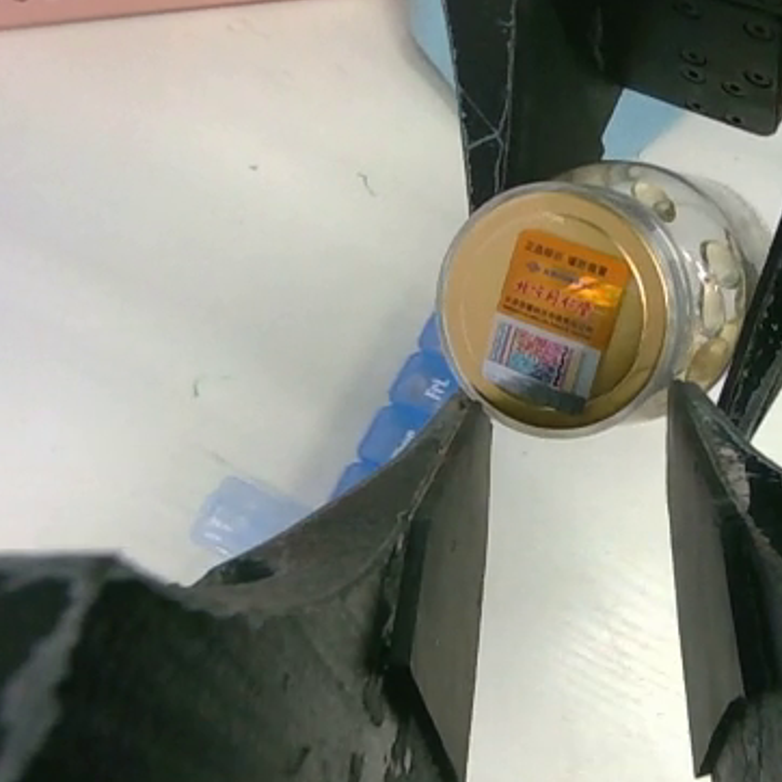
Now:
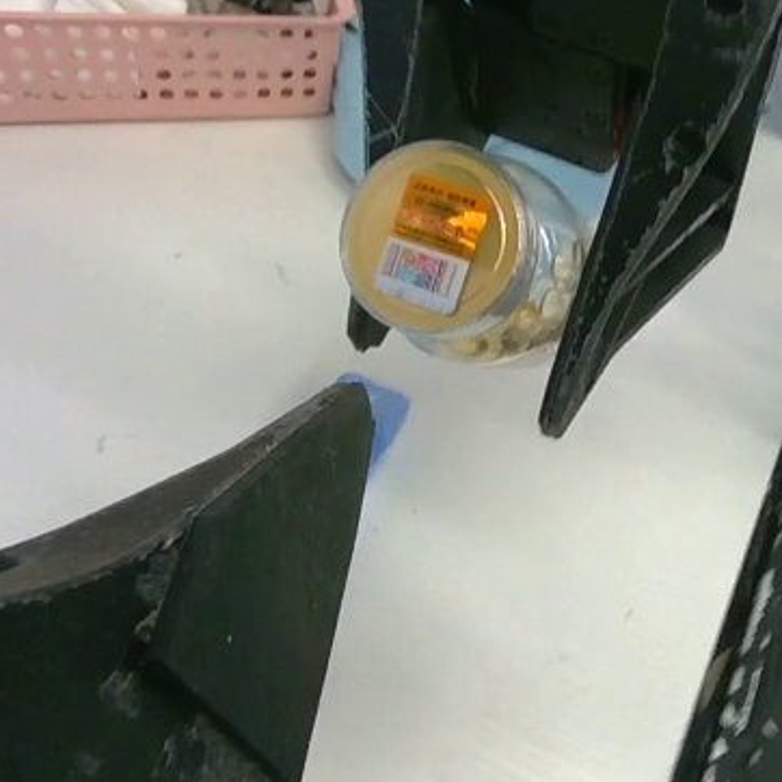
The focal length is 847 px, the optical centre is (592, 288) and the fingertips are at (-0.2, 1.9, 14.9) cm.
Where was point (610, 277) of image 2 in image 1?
out of view
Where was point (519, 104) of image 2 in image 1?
[656, 58]
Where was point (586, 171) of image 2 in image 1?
[743, 131]
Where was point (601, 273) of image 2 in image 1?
[771, 320]
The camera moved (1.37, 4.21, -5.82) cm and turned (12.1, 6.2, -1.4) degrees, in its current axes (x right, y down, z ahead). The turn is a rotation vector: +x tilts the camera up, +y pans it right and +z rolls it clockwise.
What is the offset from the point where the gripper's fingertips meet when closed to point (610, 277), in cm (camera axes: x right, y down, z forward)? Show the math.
Match in image 1: out of view, so can't triangulate
Depth by eye: about 19.4 cm
Right of the camera = (x - centre x) * depth / focal length = (610 - 592) * 19.4 / 847 = 0.4 cm
Down from the camera = (y - centre y) * depth / focal length = (277 - 288) * 19.4 / 847 = -0.3 cm
From the fingertips = (right, down, depth) - fingertips = (0.4, -0.3, 19.4) - (-0.2, 1.9, 14.9) = (0.6, -2.2, 4.5) cm
Is that point where the fingertips would close? no
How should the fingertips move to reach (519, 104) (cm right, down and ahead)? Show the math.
Match in image 1: (656, 58)
Lens distortion: small
With the camera's turn undone = (656, 58) rotated by (-12.1, -6.2, 1.4) degrees = (567, 243)
Disparity in y = 243 - 104 = 139 px
Pixels from centre = 243 - 288 = -45 px
Depth = (focal length * move down - pixels from centre * move ahead) / disparity = (847 * 4.21 - (-45) * (-5.82)) / 139 = (3565.87 - 261.9) / 139 = 3303.97 / 139 = 23.8 cm
Right of the camera = (x - centre x) * depth / focal length = (519 - 592) * 23.8 / 847 = -2.1 cm
Down from the camera = (y - centre y) * depth / focal length = (104 - 288) * 23.8 / 847 = -5.2 cm
From the fingertips = (right, down, depth) - fingertips = (-2.1, -5.2, 23.8) - (-0.2, 1.9, 14.9) = (-1.9, -7.1, 8.9) cm
Is that point where the fingertips would close? no
